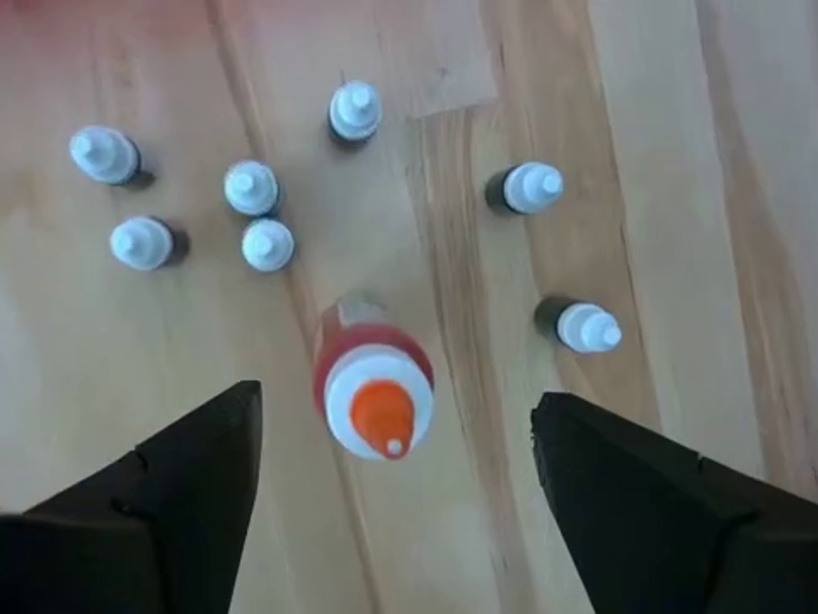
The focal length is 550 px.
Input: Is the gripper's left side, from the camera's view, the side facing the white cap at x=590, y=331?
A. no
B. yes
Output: A
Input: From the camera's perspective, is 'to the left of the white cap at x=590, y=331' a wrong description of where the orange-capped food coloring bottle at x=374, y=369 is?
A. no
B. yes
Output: A
